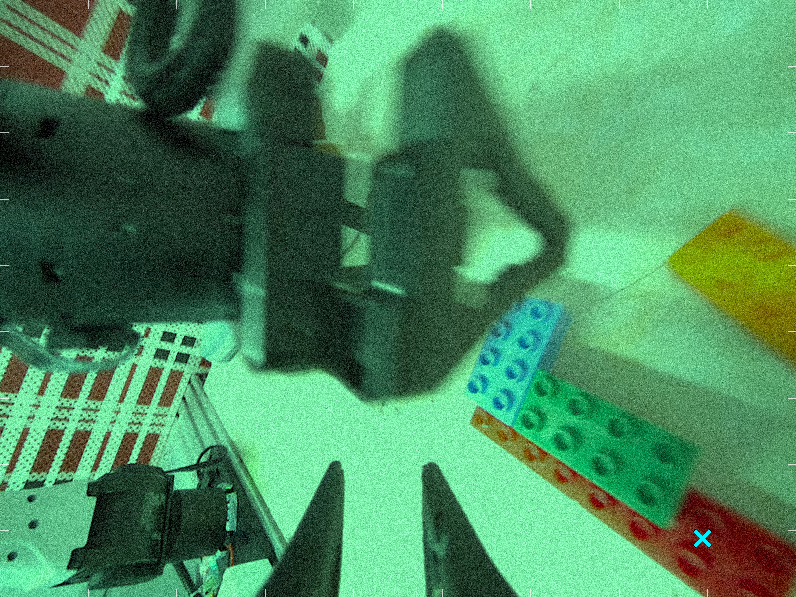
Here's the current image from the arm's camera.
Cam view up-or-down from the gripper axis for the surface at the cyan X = down
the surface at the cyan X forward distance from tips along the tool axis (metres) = 0.017
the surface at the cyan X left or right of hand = right
